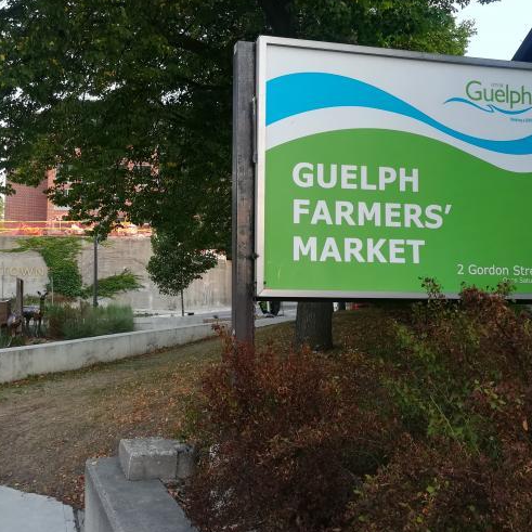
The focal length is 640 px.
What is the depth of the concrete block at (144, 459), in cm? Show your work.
Edge pixels: (117, 459), (177, 459)
Real size ≈ 38.0 cm
Size in pixels = 177 − 117 = 60 px
Distance from the camera = focal length × real size / size in pixels = 640 × 38.0 / 60 = 405.3 cm
